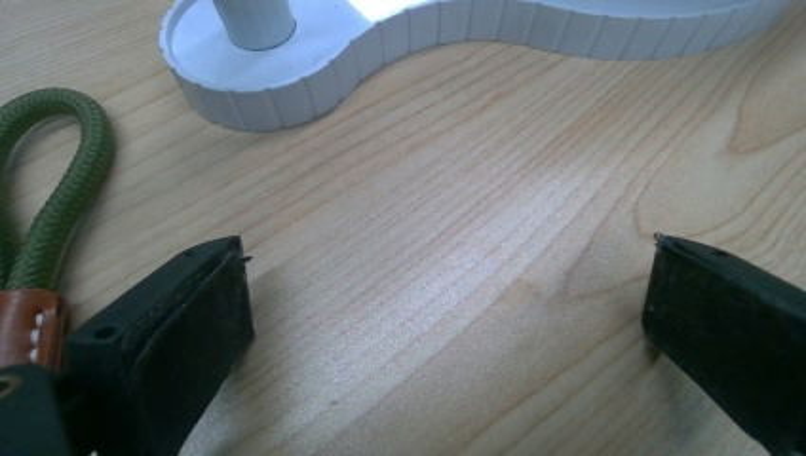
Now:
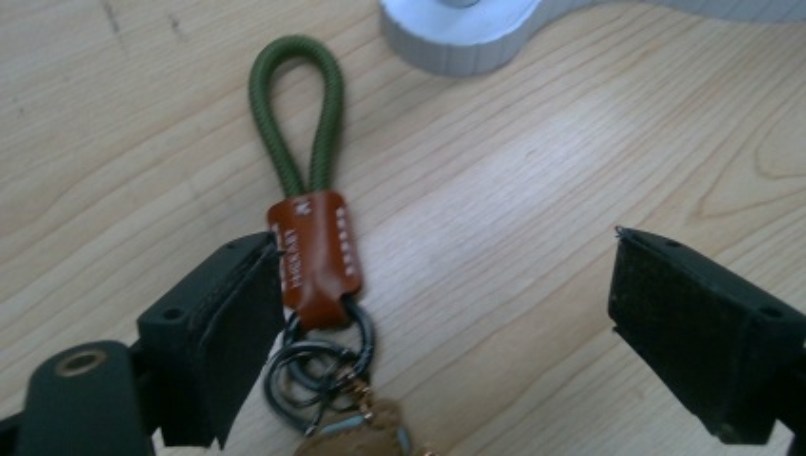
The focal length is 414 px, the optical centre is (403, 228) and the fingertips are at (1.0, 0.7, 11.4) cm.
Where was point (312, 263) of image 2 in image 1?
out of view
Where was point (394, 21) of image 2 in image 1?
[171, 67]
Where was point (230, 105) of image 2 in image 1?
out of view
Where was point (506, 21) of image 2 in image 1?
[312, 63]
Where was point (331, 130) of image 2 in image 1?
[72, 202]
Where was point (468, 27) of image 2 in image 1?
[265, 72]
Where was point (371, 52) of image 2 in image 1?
[164, 107]
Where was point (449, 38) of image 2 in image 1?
[236, 84]
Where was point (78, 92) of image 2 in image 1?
out of view
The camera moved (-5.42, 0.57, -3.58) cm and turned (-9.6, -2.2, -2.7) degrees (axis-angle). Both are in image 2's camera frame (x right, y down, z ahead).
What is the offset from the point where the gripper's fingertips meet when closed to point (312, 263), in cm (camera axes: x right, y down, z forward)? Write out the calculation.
Same point in image 1: out of view, so can't triangulate
Estimated depth ≈ 11.9 cm
Right of the camera = (x - centre x) * depth / focal length = (312 - 403) * 11.9 / 414 = -2.6 cm
Down from the camera = (y - centre y) * depth / focal length = (263 - 228) * 11.9 / 414 = 1.0 cm
From the fingertips = (right, down, depth) - fingertips = (-2.6, 1.0, 11.9) - (1.0, 0.7, 11.4) = (-3.6, 0.3, 0.5) cm
Between the fingers? maybe
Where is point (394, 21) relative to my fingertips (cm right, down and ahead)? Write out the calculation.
Same point in image 1: (171, 67)
Lens distortion: small
With the camera's turn undone = (171, 67) rotated by (9.6, 2.2, 2.7) degrees = (183, -26)
Parallax in x = 183 - 394 = -211 px
Pixels from centre = 183 - 403 = -220 px
Depth = (focal length * move right - pixels from centre * move ahead) / parallax = (414 * (-5.42) - (-220) * (-3.58)) / (-211) = (-2243.88 - 787.6) / (-211) = -3031.48 / (-211) = 14.4 cm
Right of the camera = (x - centre x) * depth / focal length = (394 - 403) * 14.4 / 414 = -0.3 cm
Down from the camera = (y - centre y) * depth / focal length = (21 - 228) * 14.4 / 414 = -7.2 cm
From the fingertips = (right, down, depth) - fingertips = (-0.3, -7.2, 14.4) - (1.0, 0.7, 11.4) = (-1.3, -7.9, 3.0) cm
Between the fingers? no
